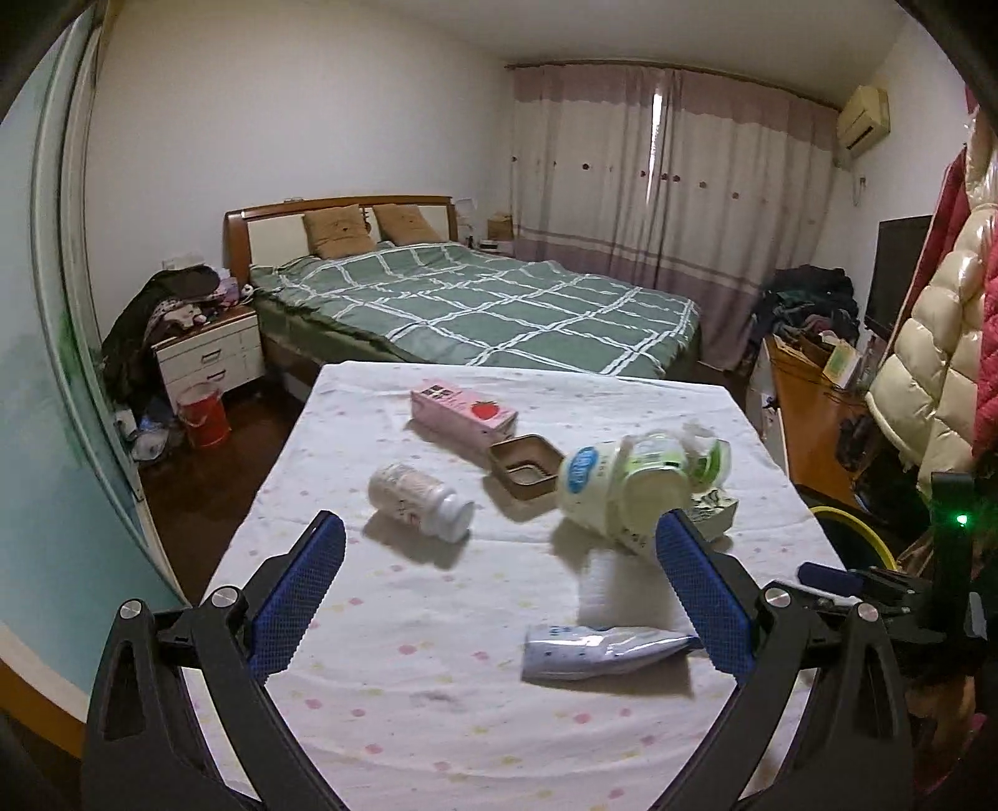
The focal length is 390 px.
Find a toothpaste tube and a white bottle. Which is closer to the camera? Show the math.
Toothpaste tube: at (556, 651), depth ≈ 21.2 cm
White bottle: at (400, 491), depth ≈ 30.2 cm
Compare the depths: 21.2 < 30.2
Closer: toothpaste tube
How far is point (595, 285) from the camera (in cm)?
216.1
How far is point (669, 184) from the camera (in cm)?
248.8
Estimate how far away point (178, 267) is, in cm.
141.7
